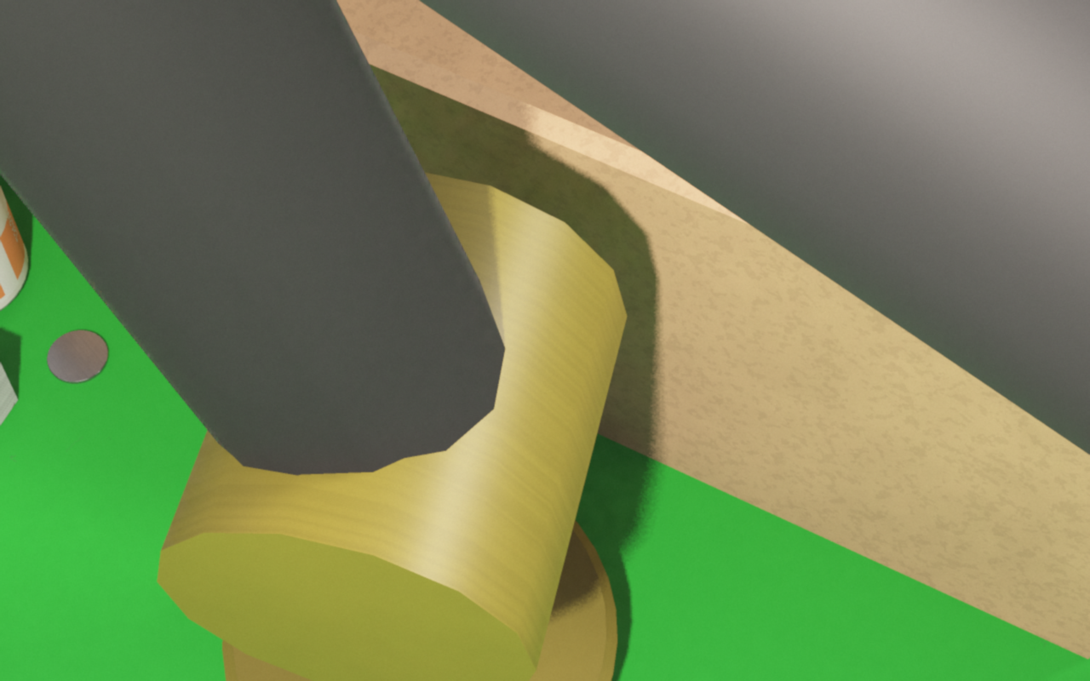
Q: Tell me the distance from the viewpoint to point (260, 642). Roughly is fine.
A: Point (260, 642) sits about 20 inches away.
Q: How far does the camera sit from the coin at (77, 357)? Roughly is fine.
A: It's roughly 28 inches from the lens.
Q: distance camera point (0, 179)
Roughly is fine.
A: That's 29 inches.
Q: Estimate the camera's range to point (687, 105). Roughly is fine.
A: The depth is 8 inches.
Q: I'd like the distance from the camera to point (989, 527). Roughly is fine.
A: Looks like 24 inches.
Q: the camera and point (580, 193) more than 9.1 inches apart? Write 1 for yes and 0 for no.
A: 1
